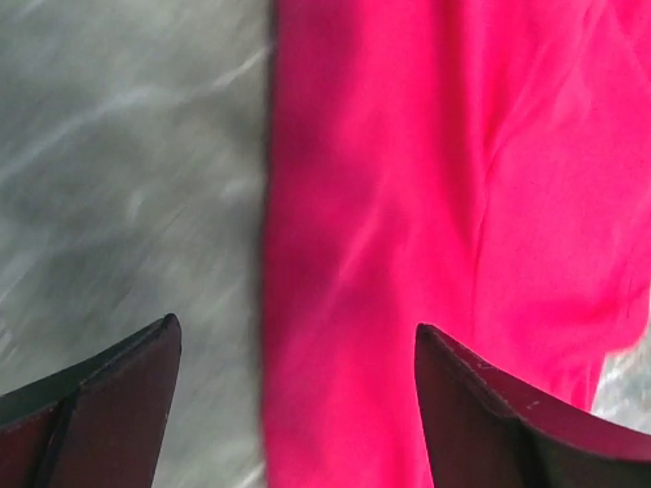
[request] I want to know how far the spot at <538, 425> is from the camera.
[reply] Approx. 76 millimeters.
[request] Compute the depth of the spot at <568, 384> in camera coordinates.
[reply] Approx. 275 millimeters.
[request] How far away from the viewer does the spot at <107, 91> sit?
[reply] Approx. 131 millimeters.
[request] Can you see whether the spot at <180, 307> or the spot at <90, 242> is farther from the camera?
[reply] The spot at <180, 307>.
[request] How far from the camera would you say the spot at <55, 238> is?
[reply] Approx. 135 millimeters.
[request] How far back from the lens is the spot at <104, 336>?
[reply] Approx. 151 millimeters.
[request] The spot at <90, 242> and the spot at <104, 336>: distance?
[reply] Approx. 30 millimeters.
